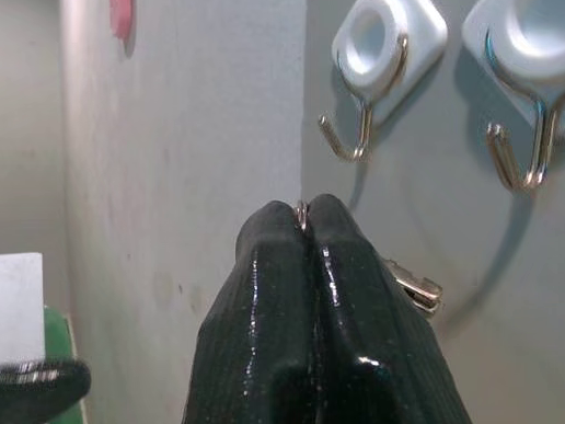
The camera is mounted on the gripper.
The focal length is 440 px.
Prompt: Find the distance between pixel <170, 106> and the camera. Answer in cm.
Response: 37.8 centimetres

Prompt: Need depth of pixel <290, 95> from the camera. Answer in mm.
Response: 204 millimetres

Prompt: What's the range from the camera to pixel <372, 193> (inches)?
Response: 6.3 inches

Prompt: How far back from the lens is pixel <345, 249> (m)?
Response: 0.073 metres

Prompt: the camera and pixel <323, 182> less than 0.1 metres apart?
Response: No

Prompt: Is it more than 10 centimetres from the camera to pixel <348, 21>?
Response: Yes

